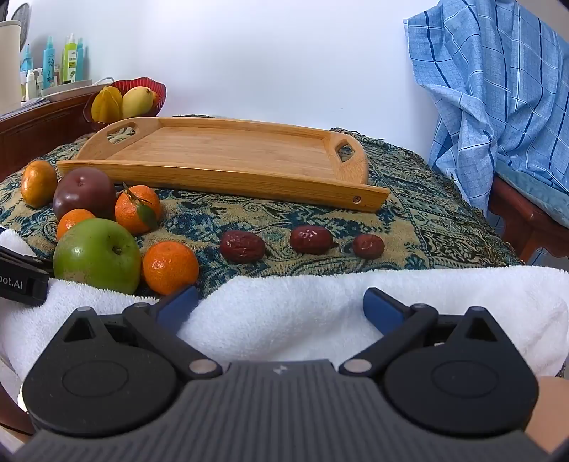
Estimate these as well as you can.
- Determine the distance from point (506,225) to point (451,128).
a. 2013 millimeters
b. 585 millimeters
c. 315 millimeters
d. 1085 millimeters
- c.
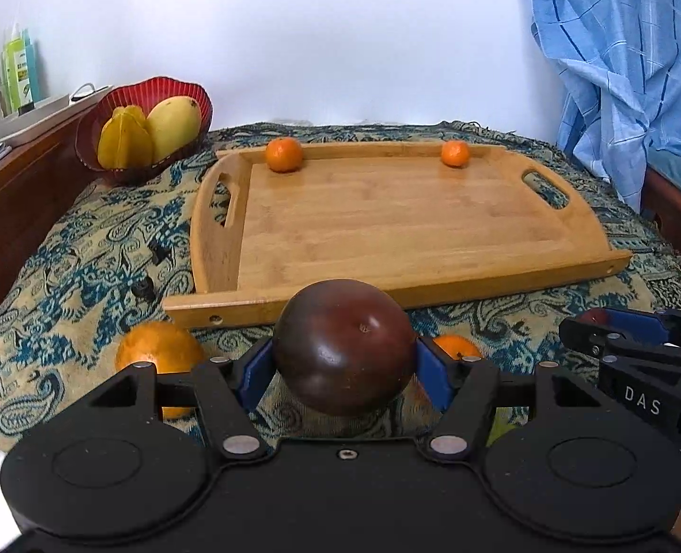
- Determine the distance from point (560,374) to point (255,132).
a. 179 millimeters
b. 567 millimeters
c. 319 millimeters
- b.
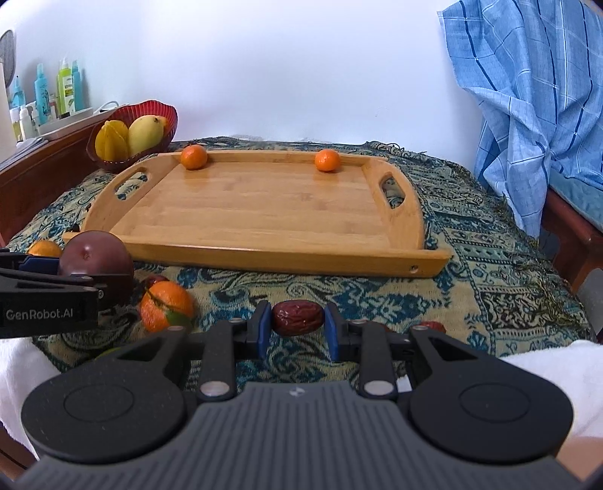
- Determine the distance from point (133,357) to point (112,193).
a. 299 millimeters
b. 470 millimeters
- a.
